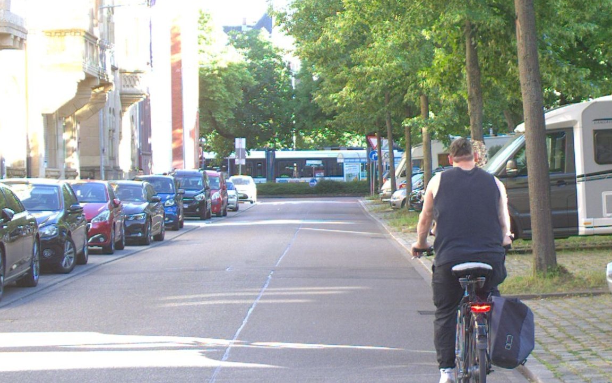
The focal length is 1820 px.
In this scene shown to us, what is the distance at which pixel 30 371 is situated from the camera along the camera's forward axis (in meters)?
13.9

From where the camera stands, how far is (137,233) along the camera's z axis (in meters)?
38.1

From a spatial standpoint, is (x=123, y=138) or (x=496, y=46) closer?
(x=496, y=46)

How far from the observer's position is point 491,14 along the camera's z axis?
32776 millimetres

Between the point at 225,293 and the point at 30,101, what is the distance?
25.8 m

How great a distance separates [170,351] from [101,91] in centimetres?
3711

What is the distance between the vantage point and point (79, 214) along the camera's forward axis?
2897cm

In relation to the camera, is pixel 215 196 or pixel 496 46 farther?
pixel 215 196

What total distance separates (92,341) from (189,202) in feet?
115

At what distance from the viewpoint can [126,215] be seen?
35.8 meters

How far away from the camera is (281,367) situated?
13.9 metres

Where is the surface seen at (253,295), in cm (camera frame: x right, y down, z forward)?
(-63, 125, 2202)

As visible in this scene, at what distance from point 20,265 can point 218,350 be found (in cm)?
845

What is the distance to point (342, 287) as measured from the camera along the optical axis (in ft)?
77.2

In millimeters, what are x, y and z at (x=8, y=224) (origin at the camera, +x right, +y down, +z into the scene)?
(-3730, 412, 22878)

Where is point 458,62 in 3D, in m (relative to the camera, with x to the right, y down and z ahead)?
(3.12, -2.61, 37.10)

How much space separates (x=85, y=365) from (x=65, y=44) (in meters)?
35.2

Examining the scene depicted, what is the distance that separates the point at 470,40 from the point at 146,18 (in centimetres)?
3286

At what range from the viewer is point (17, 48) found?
44252 mm

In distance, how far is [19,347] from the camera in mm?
16358
